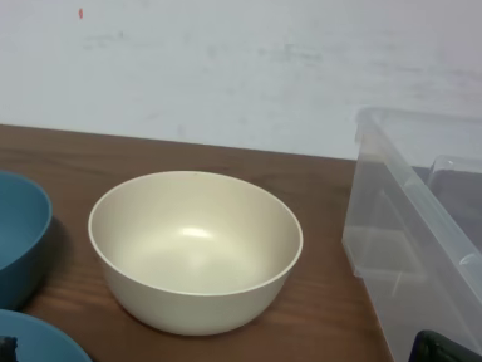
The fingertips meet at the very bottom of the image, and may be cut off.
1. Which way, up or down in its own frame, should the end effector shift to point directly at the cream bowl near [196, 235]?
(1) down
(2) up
1
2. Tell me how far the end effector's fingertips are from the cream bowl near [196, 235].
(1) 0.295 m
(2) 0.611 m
1
